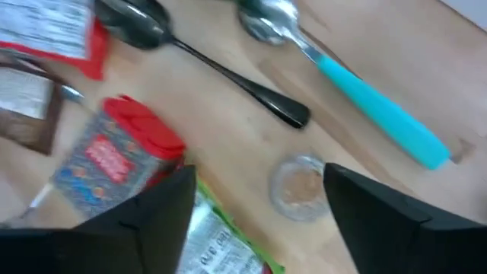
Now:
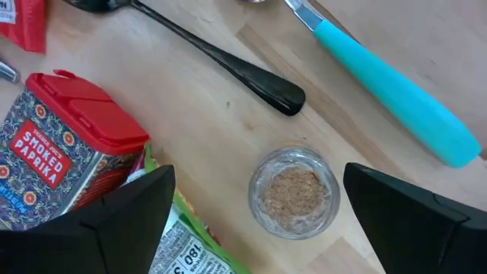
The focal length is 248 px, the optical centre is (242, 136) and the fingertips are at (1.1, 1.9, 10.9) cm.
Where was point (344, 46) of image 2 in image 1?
[340, 75]
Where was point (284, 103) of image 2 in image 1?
[294, 118]
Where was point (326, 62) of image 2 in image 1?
[326, 87]
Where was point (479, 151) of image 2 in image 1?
[449, 155]
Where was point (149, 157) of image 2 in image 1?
[188, 162]
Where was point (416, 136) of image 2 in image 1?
[398, 144]
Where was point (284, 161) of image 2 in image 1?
[294, 163]
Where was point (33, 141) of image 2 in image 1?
[102, 148]
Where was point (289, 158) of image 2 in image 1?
[298, 160]
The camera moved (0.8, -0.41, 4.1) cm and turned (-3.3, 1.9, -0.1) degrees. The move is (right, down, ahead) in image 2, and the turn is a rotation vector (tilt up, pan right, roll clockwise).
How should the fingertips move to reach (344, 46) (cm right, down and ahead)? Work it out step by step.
Same point in image 1: (340, 75)
Lens distortion: small
Corrected for the turn = (340, 75) rotated by (3.3, -1.9, 0.1) degrees = (332, 61)
Parallax in y = 61 - 46 = 15 px
Pixels from centre = 61 - 136 = -75 px
Depth = (focal length * move down - pixels from centre * move ahead) / parallax = (248 * (-0.41) - (-75) * 4.1) / 15 = (-101.68 - (-307.5)) / 15 = 205.82 / 15 = 13.7 cm
Right of the camera = (x - centre x) * depth / focal length = (344 - 242) * 13.7 / 248 = 5.6 cm
Down from the camera = (y - centre y) * depth / focal length = (46 - 136) * 13.7 / 248 = -5.0 cm
From the fingertips = (right, down, depth) - fingertips = (5.6, -5.0, 13.7) - (1.1, 1.9, 10.9) = (4.5, -6.9, 2.8) cm
Between the fingers? no
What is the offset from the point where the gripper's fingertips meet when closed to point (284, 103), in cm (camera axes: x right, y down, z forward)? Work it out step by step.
Same point in image 1: (294, 118)
Lens distortion: small
Corrected for the turn = (294, 118) rotated by (3.3, -1.9, 0.1) degrees = (286, 104)
Parallax in x = 286 - 284 = 2 px, too small to triangulate
Depth by eye ~ 15.1 cm
Right of the camera = (x - centre x) * depth / focal length = (284 - 242) * 15.1 / 248 = 2.6 cm
Down from the camera = (y - centre y) * depth / focal length = (103 - 136) * 15.1 / 248 = -2.0 cm
From the fingertips = (right, down, depth) - fingertips = (2.6, -2.0, 15.1) - (1.1, 1.9, 10.9) = (1.5, -3.9, 4.2) cm
Between the fingers? no
